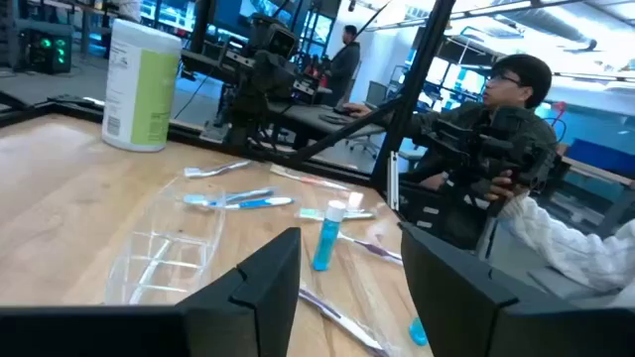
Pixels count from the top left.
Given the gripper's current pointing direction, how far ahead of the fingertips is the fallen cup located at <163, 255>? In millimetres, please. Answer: Roughly 210 mm ahead of the tips.
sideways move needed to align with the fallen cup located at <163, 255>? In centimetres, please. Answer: Around 18.6 cm left.
